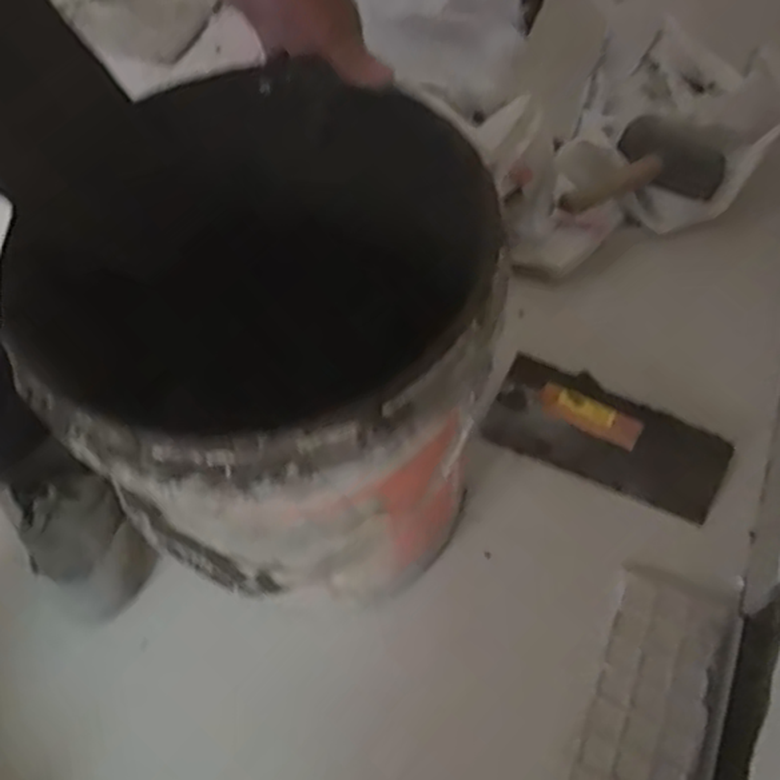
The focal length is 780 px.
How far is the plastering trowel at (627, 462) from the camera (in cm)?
74.6
